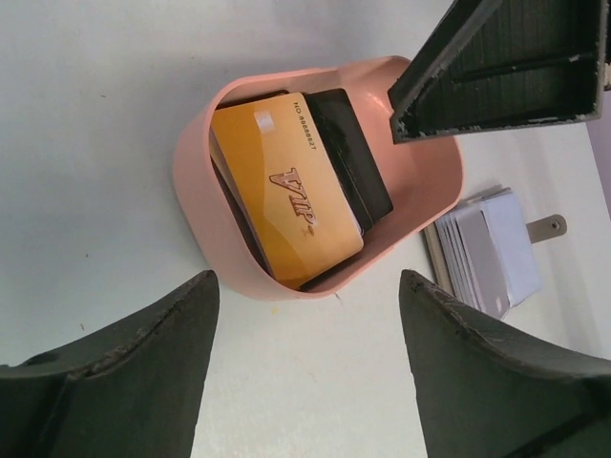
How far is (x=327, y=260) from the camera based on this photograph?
198 millimetres

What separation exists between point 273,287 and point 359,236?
6.6 cm

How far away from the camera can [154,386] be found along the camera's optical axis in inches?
3.49

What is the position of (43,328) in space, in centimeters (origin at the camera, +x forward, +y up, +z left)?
(15.0, -3.6, 9.6)

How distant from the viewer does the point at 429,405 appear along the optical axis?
10.9 centimetres

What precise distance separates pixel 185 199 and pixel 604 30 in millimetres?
172

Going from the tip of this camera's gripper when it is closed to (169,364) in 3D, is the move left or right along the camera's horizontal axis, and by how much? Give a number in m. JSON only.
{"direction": "left", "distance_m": 0.033}

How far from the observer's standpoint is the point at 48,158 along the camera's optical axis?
0.531 ft

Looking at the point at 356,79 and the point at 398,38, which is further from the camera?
the point at 398,38

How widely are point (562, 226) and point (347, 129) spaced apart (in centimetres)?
25.6

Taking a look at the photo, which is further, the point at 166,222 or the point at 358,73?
the point at 358,73

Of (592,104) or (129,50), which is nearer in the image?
(592,104)

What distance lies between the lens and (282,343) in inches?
8.36

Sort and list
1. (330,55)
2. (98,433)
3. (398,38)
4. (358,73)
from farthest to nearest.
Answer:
(398,38) → (330,55) → (358,73) → (98,433)

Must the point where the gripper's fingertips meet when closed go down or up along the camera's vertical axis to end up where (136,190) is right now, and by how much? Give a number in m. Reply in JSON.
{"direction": "up", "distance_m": 0.035}

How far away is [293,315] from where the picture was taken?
220 millimetres

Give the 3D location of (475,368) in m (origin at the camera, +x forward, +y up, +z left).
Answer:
(0.078, -0.027, -0.033)

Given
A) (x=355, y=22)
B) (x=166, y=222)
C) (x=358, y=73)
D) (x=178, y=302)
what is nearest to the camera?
(x=178, y=302)

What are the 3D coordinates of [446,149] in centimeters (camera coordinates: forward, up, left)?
(28.3, 5.5, -9.8)

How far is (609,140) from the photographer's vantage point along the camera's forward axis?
2.223 feet

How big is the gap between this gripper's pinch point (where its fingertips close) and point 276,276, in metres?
0.04

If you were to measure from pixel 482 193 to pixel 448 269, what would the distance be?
11.6 cm

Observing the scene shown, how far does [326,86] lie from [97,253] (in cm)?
15.7

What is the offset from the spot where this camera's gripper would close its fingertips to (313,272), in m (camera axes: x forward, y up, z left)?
(0.043, -0.002, -0.003)

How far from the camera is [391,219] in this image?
0.846ft

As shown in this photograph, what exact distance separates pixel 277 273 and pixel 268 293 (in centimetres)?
1.3

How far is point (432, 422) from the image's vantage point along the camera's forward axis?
0.11 metres
